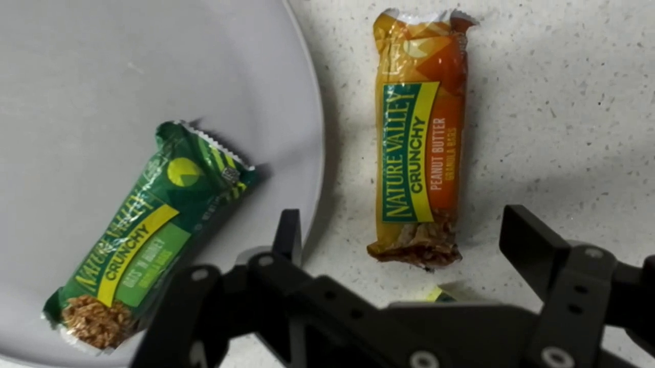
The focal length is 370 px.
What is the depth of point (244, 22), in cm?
17.7
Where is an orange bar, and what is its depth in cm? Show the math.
Position in the image: (421, 143)
Edge pixels: (377, 136), (461, 142)
Apparent size = sqrt((461 - 377)**2 + (142 - 136)**2) = 84 px
Physical size ~ 3.9 cm
Depth = focal length * physical size / apparent size = 370 * 3.9 / 84 = 17.2 cm
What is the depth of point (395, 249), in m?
0.187
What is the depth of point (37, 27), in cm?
18.0
